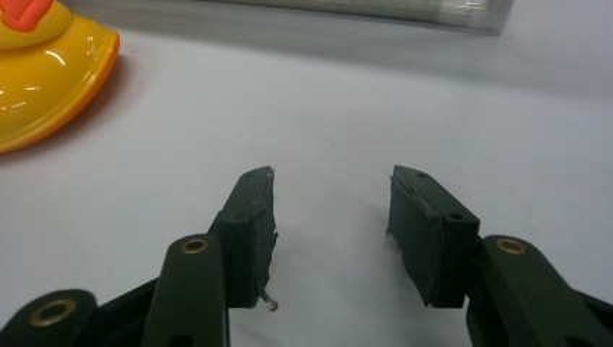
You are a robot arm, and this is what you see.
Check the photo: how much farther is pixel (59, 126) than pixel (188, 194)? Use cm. Approximately 2.2 centimeters
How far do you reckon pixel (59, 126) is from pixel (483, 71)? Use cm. Approximately 21.5 centimeters
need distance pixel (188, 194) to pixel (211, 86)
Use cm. Approximately 7.1 centimeters
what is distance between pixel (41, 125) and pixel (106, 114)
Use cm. Approximately 3.1 centimeters
